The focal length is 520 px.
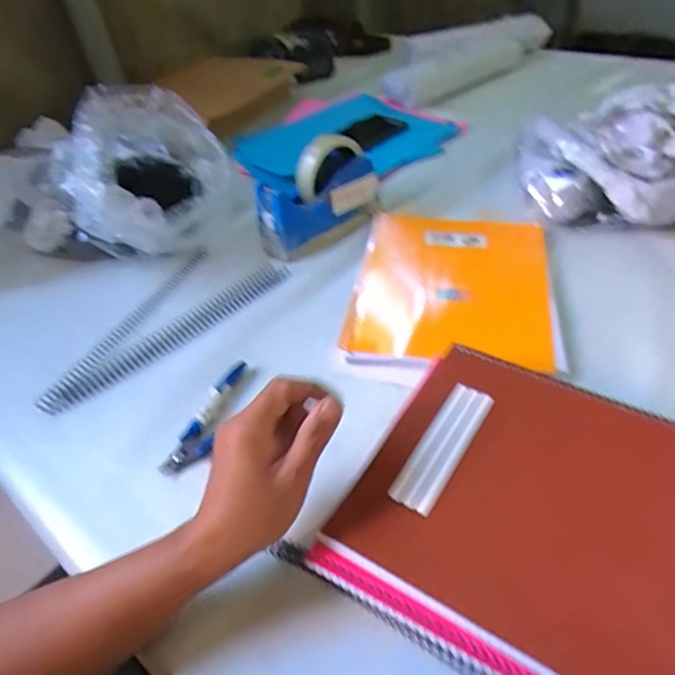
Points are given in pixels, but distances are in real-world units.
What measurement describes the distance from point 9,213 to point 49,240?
0.060 metres

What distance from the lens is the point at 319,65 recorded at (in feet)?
3.511

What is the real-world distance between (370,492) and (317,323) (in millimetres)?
220

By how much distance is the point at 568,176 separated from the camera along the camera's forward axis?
0.604 meters

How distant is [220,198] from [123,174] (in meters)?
0.134

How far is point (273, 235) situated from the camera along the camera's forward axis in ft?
2.047

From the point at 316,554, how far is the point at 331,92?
99.3 cm

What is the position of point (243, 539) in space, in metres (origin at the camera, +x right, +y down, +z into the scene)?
(-0.055, 0.118, 0.307)

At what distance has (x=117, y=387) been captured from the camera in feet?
1.668

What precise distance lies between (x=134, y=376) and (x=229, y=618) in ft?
0.859

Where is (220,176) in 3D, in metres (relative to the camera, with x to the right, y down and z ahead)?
(-0.144, -0.199, 0.645)

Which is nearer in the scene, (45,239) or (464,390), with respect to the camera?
(464,390)

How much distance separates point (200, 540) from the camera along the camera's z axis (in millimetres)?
306

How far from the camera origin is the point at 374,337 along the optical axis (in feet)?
1.619

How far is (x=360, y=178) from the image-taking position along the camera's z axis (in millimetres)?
655

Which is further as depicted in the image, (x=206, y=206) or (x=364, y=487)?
(x=206, y=206)

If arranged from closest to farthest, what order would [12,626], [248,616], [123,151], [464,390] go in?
[12,626]
[248,616]
[464,390]
[123,151]

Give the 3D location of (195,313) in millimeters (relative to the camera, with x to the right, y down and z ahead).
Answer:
(-154, -26, 569)

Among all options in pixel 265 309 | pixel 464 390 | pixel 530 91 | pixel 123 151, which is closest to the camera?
pixel 464 390

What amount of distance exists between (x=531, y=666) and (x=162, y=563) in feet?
0.687

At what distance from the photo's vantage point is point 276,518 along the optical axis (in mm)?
313

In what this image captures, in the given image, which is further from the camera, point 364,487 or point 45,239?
point 45,239

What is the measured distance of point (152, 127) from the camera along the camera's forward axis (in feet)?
2.092
